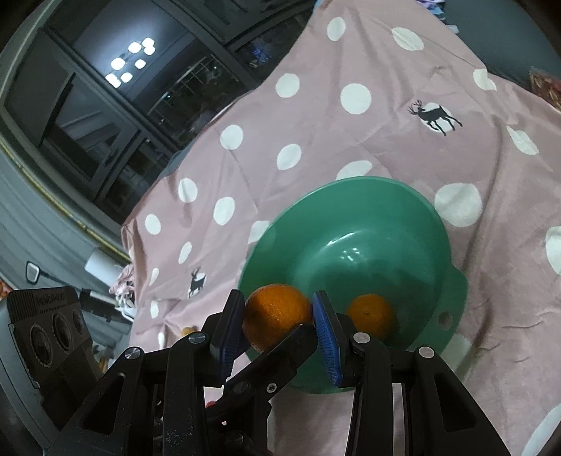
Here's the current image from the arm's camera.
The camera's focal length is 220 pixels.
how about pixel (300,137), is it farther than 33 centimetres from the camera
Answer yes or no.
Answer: Yes
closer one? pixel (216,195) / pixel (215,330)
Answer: pixel (215,330)
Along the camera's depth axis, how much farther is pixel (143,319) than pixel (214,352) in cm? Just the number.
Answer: 46.7
